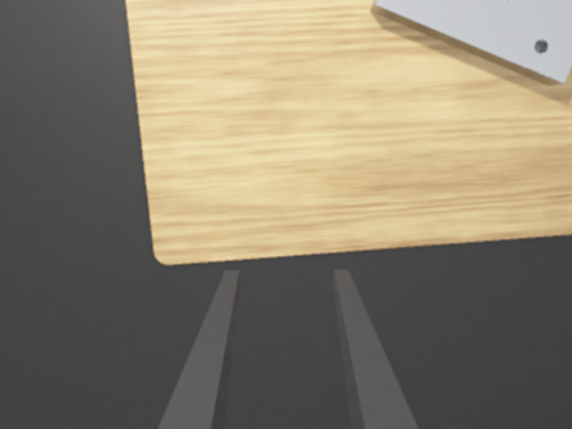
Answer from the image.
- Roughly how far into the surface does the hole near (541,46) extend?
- 0.4in.
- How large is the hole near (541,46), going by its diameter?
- 0.4in.
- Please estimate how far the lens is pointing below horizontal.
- 79°.
